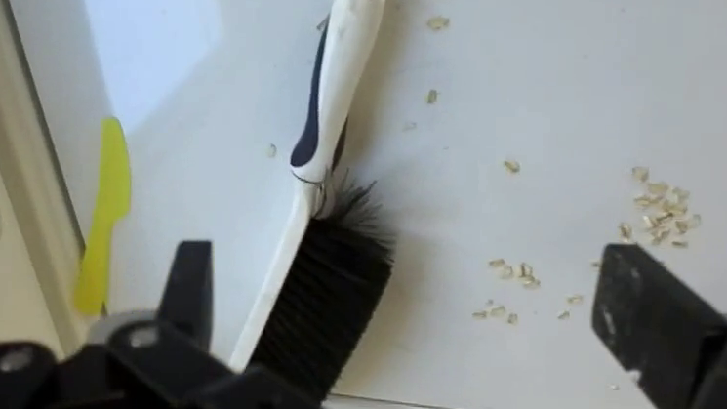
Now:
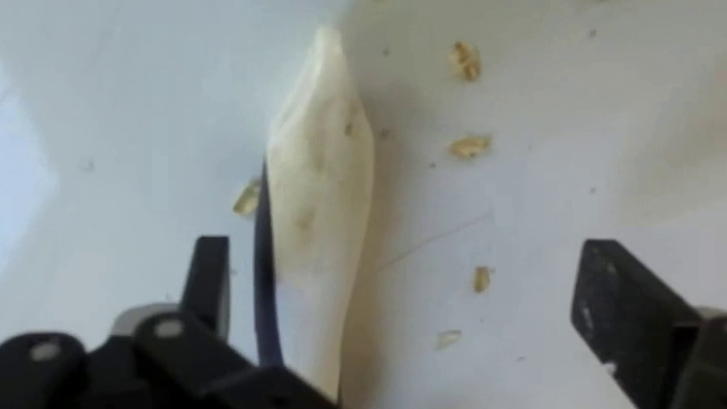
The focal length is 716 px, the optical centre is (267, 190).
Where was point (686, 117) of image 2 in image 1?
[550, 33]
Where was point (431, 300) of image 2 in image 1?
[405, 102]
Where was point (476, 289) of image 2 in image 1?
[428, 101]
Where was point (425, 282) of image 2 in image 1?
[403, 91]
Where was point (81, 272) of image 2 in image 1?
[237, 44]
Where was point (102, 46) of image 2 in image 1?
out of view
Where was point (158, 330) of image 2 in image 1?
on the gripper
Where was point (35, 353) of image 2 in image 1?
on the gripper
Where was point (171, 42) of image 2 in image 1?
out of view
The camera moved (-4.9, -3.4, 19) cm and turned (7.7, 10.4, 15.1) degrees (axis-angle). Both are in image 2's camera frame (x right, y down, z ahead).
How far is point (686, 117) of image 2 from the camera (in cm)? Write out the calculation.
In image 1: (550, 33)
Lens distortion: small
Corrected for the turn = (550, 33) rotated by (-7.7, -10.4, -15.1) degrees = (371, 89)
Disparity in x = 371 - 686 = -315 px
Pixels from centre = 371 - 267 = 104 px
Depth = (focal length * move right - pixels from centre * move ahead) / disparity = (716 * (-4.9) - 104 * 19) / (-315) = (-3508.4 - 1976) / (-315) = -5484.4 / (-315) = 17.4 cm
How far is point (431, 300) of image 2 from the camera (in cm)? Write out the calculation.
In image 1: (405, 102)
Lens distortion: small
Corrected for the turn = (405, 102) rotated by (-7.7, -10.4, -15.1) degrees = (260, 183)
Disparity in x = 260 - 431 = -171 px
Pixels from centre = 260 - 267 = -7 px
Depth = (focal length * move right - pixels from centre * move ahead) / disparity = (716 * (-4.9) - (-7) * 19) / (-171) = (-3508.4 - (-133)) / (-171) = -3375.4 / (-171) = 19.7 cm
